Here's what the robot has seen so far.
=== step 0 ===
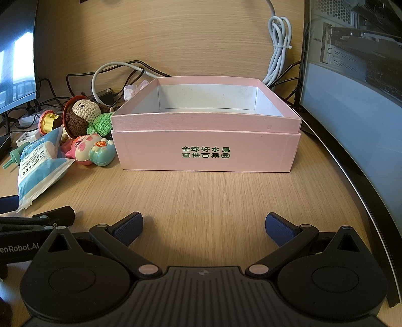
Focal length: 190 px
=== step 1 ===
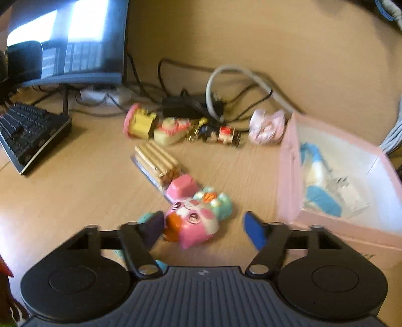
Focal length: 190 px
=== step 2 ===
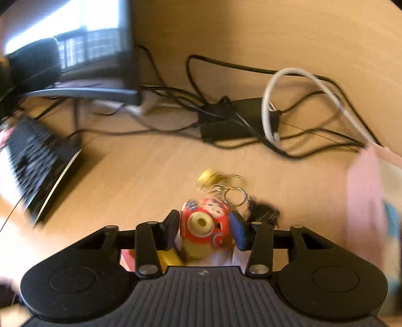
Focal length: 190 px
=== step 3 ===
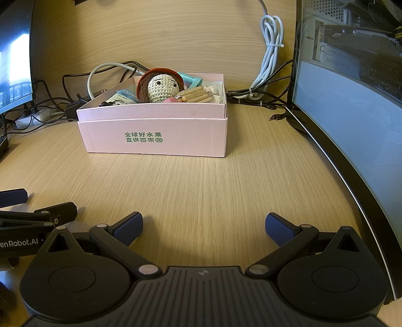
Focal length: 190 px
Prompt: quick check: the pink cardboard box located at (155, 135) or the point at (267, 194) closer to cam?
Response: the point at (267, 194)

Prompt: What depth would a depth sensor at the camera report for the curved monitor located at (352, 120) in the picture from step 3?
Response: about 154 mm

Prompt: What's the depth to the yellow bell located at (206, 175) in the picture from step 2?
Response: about 214 mm

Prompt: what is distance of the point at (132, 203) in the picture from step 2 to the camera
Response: about 205 mm

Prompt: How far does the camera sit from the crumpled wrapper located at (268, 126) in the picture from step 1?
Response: about 266 mm

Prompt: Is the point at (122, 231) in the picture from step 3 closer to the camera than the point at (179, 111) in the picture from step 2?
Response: yes

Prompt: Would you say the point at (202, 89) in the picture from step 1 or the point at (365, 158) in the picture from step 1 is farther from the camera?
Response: the point at (202, 89) in the picture from step 1

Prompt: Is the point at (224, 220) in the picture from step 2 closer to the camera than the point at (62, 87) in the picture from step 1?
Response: yes

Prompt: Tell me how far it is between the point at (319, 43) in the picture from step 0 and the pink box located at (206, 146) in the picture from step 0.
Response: about 254 mm

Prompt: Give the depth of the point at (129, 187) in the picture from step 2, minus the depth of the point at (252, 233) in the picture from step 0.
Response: 77 mm

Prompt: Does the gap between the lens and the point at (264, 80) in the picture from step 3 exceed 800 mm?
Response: no

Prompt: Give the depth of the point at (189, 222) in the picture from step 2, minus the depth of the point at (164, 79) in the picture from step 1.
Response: -250 mm

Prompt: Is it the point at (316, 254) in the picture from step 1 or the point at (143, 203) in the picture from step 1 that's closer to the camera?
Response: the point at (316, 254) in the picture from step 1

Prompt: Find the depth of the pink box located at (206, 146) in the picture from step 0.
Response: about 179 mm

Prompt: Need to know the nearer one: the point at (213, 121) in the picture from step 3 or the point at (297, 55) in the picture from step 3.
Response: the point at (213, 121) in the picture from step 3

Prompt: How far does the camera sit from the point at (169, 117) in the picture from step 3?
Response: about 191 mm

